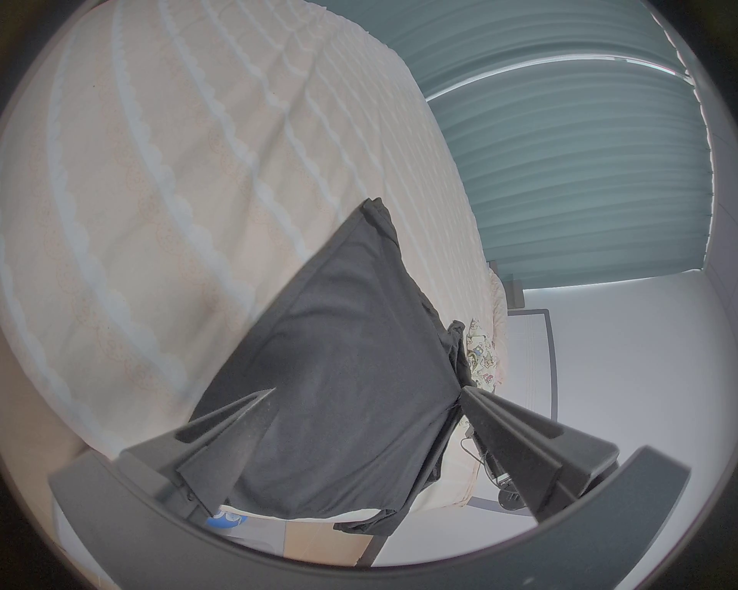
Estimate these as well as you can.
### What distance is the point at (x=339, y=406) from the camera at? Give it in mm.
202 mm.

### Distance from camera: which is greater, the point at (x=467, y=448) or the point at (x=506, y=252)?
The point at (x=506, y=252).

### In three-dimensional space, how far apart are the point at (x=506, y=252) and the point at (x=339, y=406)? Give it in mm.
1884 mm.

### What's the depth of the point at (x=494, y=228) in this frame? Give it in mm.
1424 mm.

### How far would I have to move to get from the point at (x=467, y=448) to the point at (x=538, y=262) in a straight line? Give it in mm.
1628 mm.

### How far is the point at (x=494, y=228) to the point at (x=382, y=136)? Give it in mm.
1496 mm.

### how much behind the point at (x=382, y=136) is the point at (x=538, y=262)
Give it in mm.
1085 mm.

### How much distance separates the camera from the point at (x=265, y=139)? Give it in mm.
156 mm.

